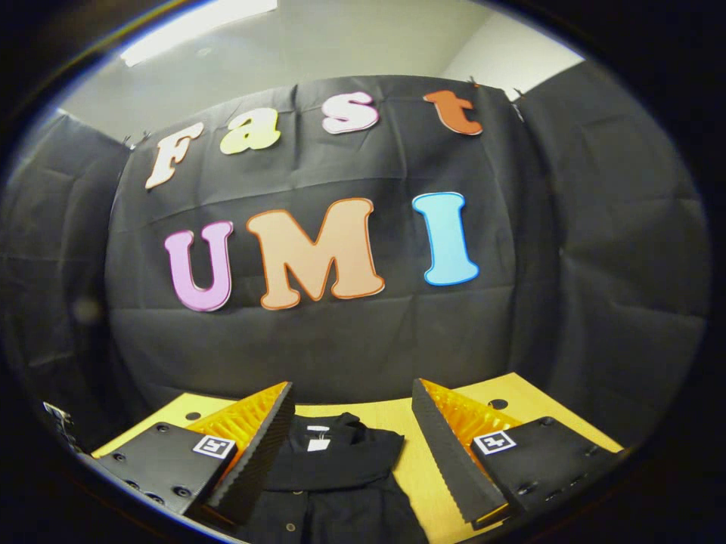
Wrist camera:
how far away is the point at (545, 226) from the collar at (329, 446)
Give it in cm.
Approx. 94.1 cm.
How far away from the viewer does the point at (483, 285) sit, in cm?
Approx. 64.8 cm.
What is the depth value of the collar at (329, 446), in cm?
Approx. 40.8 cm.
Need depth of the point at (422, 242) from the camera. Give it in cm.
Approx. 65.2 cm.
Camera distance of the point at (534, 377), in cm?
Approx. 65.6 cm.
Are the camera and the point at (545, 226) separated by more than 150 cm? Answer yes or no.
No.
